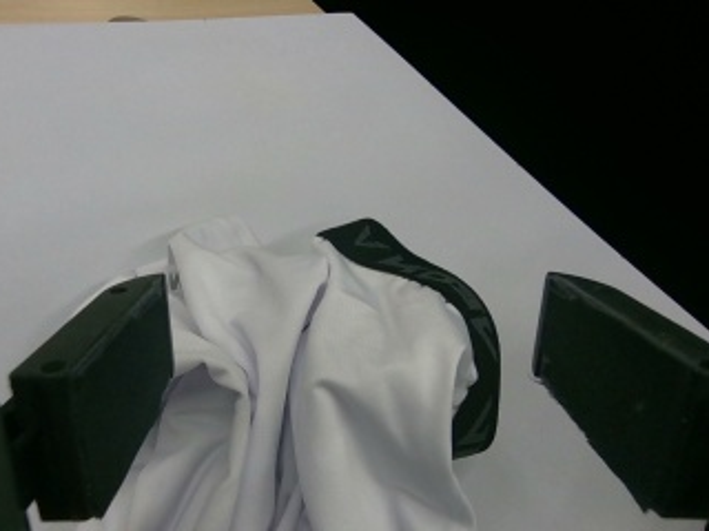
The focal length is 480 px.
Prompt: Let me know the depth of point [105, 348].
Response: 7.0 centimeters

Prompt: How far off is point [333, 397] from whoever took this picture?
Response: 14.5 centimeters

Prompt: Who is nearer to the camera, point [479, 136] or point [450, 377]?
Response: point [450, 377]

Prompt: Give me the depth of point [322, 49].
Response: 46.5 centimeters

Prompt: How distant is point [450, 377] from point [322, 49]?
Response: 40.7 centimeters

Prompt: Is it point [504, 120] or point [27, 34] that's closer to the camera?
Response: point [27, 34]

